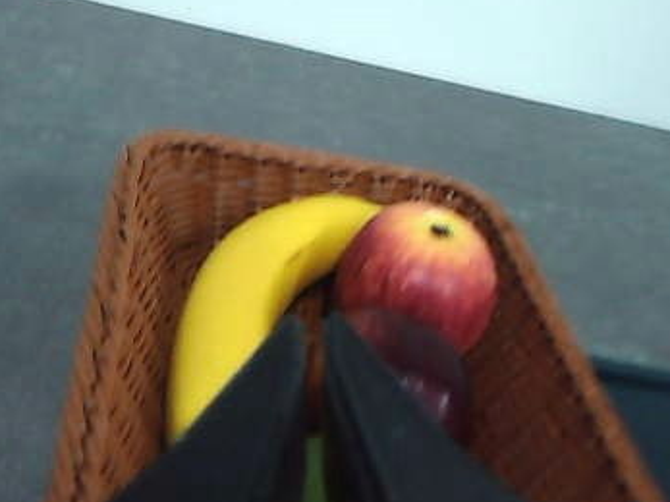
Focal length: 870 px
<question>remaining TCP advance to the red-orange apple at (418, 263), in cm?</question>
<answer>21.9</answer>
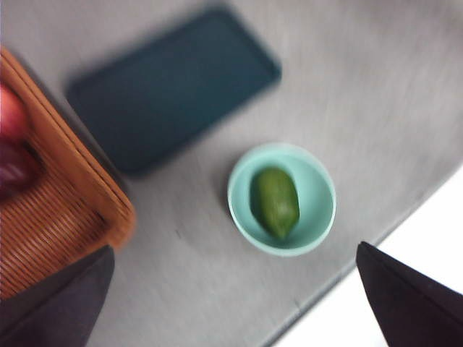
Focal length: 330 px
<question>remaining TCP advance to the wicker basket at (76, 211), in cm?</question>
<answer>23.9</answer>
